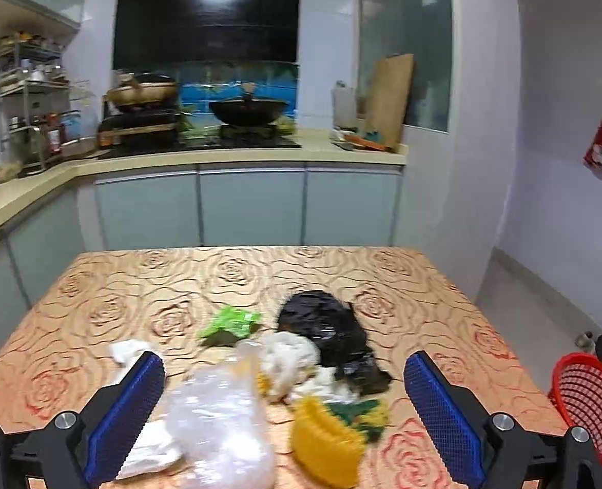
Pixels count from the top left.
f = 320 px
Operator: camera to the point at (x=231, y=453) distance pls
In inches, please. Just the number.
Robot: 6.3
Operator: I want to know how far the point at (x=267, y=176) is from the camera. In inches, please. Just the number.
Robot: 41.0
Operator: the depth at the point at (x=436, y=186)? In inches, please. Just the number.
Robot: 38.4
Operator: What's the camera's distance to the point at (x=359, y=280)? In inches, please. Just the number.
Robot: 18.5
Operator: Now find how far the point at (x=194, y=447) is from the point at (x=541, y=198). In inches, please. Just the number.
Robot: 96.0
